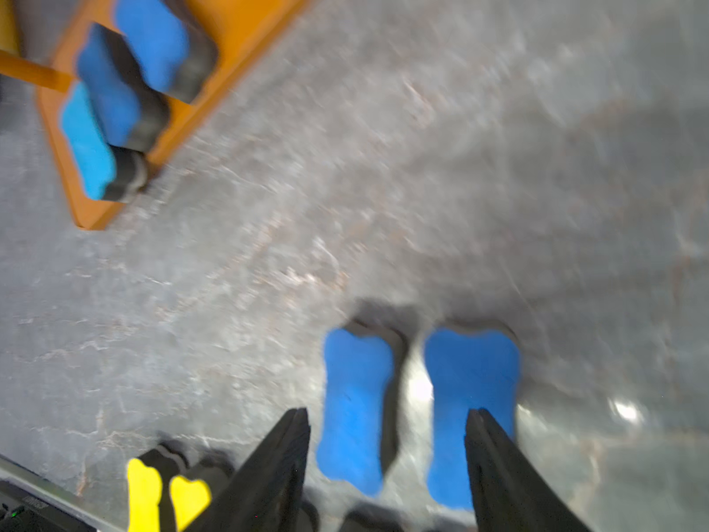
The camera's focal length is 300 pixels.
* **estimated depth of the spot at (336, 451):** 14.8 centimetres
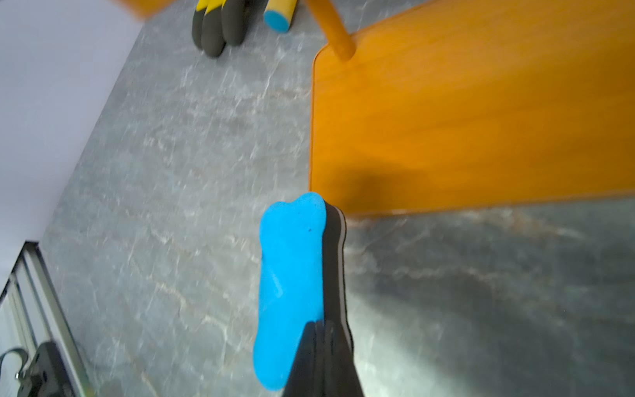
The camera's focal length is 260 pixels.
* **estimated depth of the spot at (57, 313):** 34.5 centimetres
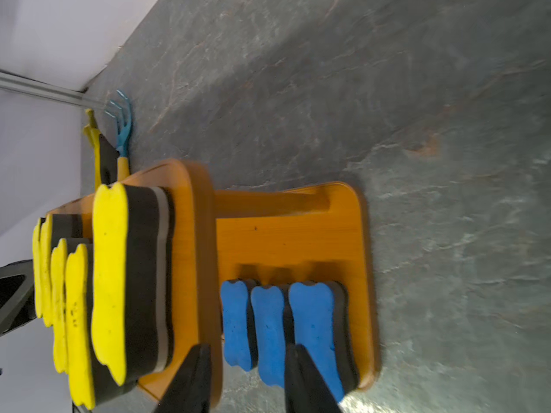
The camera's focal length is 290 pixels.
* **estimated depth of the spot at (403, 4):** 20.2 centimetres
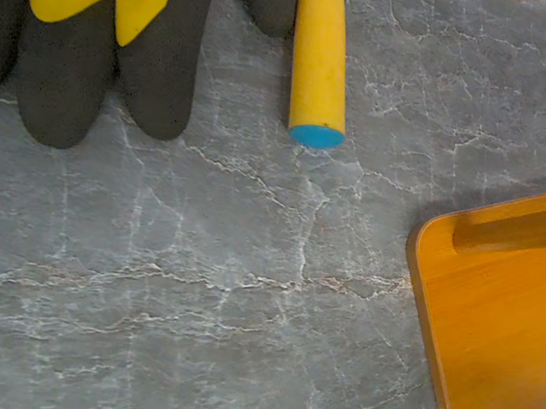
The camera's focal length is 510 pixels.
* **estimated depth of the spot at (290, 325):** 24.4 centimetres
